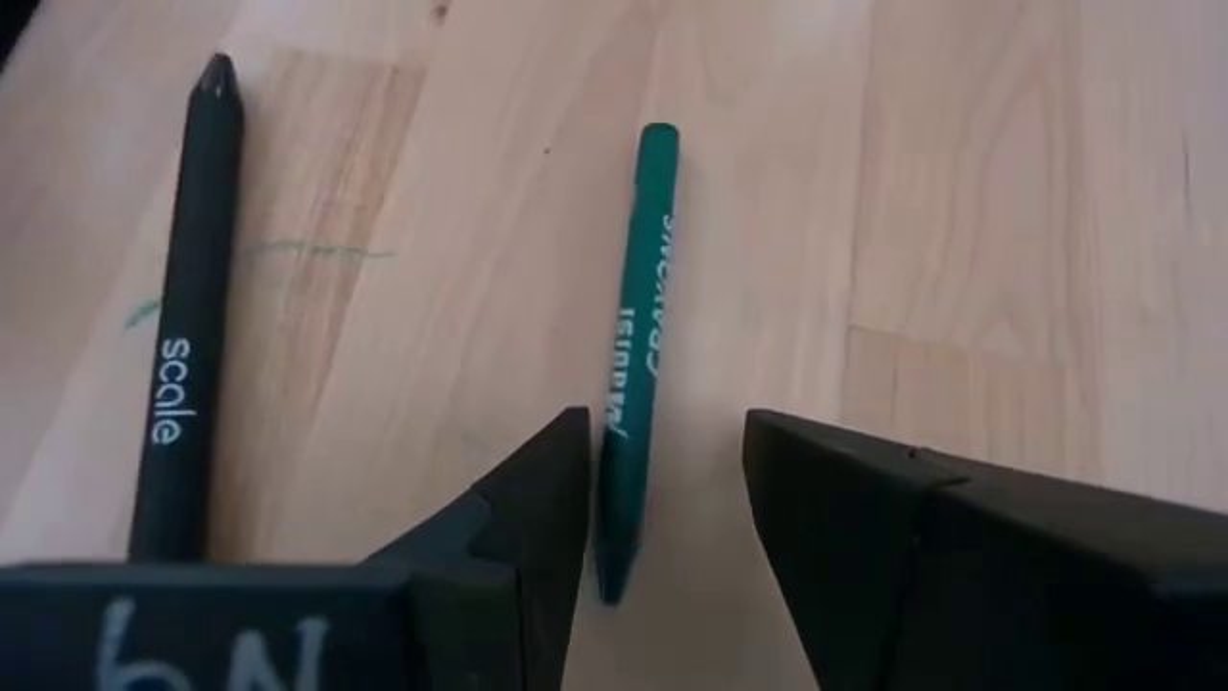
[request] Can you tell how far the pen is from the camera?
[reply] Approximately 11.3 cm
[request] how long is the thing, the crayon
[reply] Approximately 9.1 cm
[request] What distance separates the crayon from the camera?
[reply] Approximately 11.2 cm
